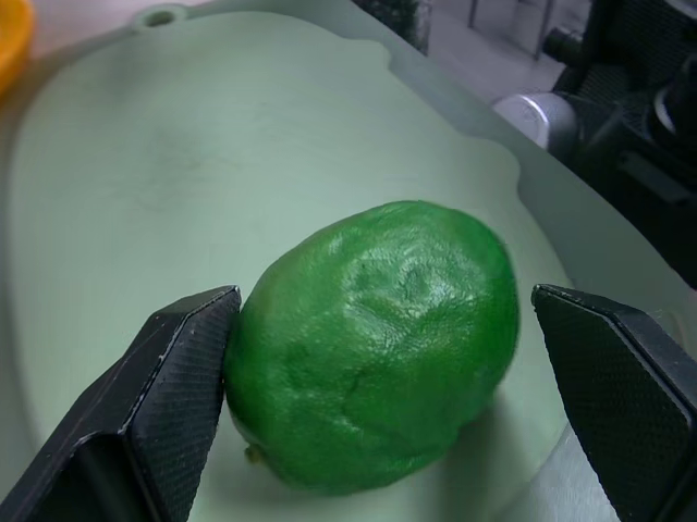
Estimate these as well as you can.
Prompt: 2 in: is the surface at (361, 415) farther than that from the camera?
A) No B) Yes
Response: B

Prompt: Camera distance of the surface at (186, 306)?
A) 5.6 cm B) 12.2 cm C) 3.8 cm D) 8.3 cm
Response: D

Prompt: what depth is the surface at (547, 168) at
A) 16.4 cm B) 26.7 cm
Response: A

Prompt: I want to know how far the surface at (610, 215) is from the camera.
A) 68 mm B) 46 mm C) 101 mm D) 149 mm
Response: D

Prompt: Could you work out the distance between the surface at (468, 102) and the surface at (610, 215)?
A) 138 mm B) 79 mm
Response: B

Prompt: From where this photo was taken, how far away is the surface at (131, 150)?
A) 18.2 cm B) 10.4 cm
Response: A

